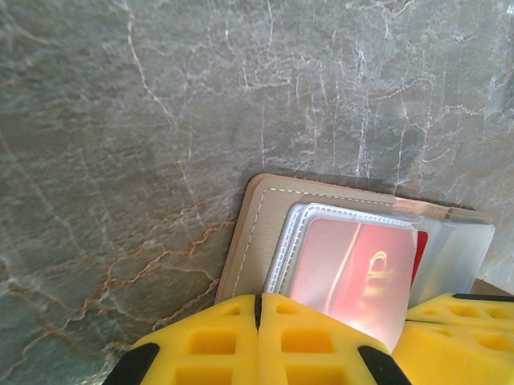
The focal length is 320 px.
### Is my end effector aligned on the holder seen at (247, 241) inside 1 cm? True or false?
false

